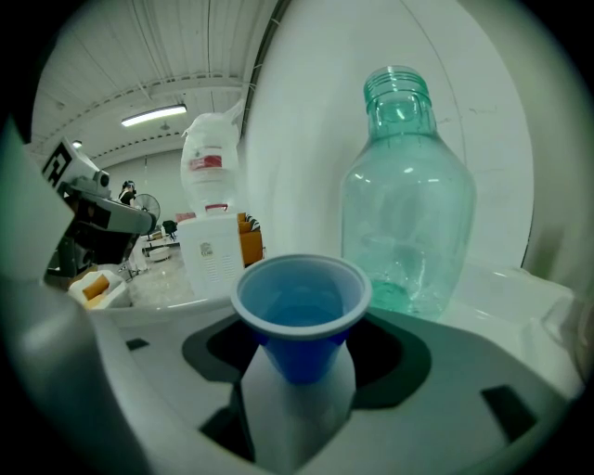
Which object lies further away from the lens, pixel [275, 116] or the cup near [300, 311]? pixel [275, 116]
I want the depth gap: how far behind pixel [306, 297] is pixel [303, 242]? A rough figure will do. 51cm
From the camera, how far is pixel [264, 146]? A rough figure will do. 109cm
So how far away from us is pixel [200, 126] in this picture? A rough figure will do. 46cm
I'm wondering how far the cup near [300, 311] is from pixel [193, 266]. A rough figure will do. 67cm
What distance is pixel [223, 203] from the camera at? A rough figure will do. 62cm
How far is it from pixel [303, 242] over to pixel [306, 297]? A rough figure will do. 52cm
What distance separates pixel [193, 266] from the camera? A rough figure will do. 55cm
